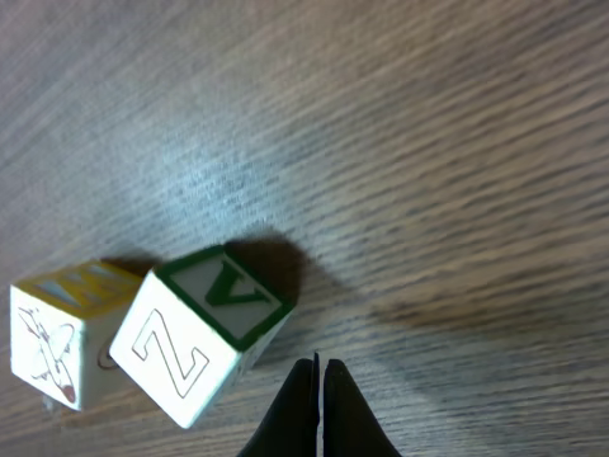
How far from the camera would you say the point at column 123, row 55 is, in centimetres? Roughly 12.6cm.
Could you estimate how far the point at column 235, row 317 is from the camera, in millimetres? It's roughly 101mm from the lens.
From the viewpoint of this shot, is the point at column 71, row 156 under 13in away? Yes
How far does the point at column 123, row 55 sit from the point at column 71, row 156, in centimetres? It comes to 4.1cm.
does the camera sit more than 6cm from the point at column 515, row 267 Yes
